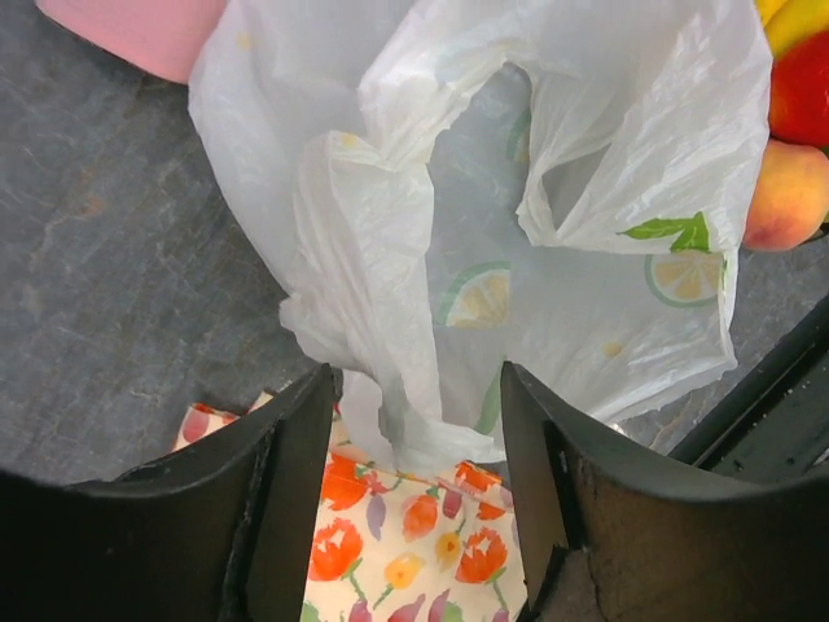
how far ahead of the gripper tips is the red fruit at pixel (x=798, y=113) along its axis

240 millimeters

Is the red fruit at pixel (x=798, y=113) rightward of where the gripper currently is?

yes

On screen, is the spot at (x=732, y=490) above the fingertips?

no

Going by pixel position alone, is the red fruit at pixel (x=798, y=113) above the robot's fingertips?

yes

